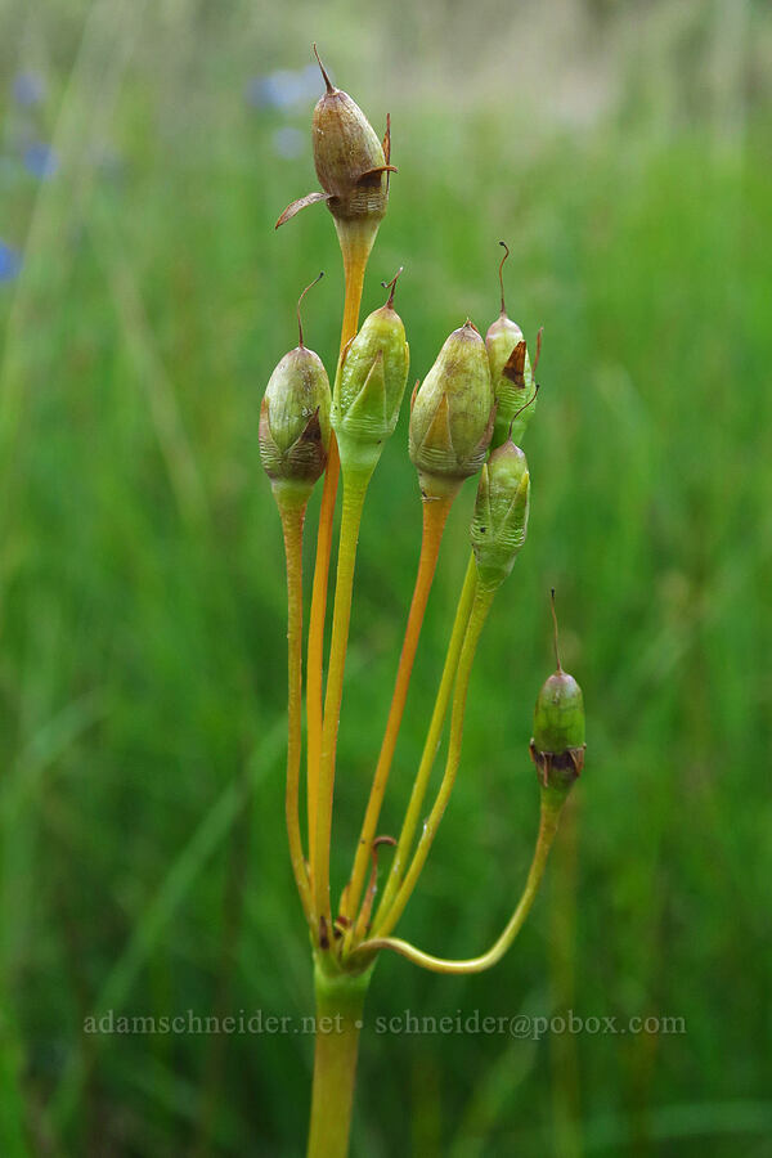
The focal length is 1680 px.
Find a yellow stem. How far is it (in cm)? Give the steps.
Location: (327, 511)
Endpoints: (312, 861), (363, 233)
Apparent size = √((363 - 312)² + (861 - 233)²) = 630 px
Actual size ≈ 4.4 cm
Depth = focal length · actual size / apparent size = 1680 · 4.4 / 630 = 11.7 cm
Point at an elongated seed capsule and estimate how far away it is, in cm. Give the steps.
Location: (295, 421)
Endpoints: (290, 501), (321, 274)
Apparent size = √((321 - 290)² + (501 - 274)²) = 229 px
Actual size ≈ 1.6 cm
Depth = focal length · actual size / apparent size = 1680 · 1.6 / 229 = 11.7 cm
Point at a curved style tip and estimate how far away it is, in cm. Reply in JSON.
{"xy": [555, 631], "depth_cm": 12.2}
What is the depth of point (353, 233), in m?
0.116
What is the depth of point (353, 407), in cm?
11.3
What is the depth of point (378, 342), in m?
0.111
